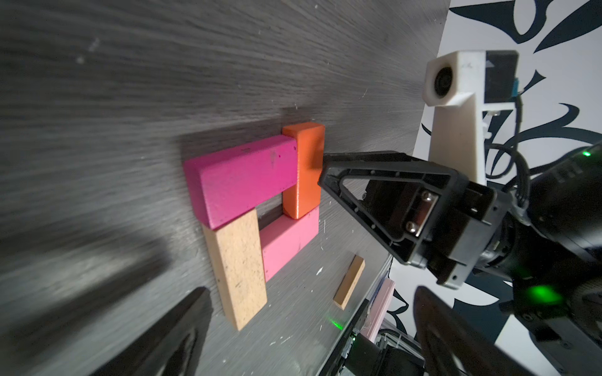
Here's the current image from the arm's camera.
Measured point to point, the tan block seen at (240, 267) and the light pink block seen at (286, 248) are 4.0 cm apart.
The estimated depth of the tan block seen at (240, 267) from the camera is 11.9 cm.
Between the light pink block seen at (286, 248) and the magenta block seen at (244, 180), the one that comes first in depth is the magenta block.
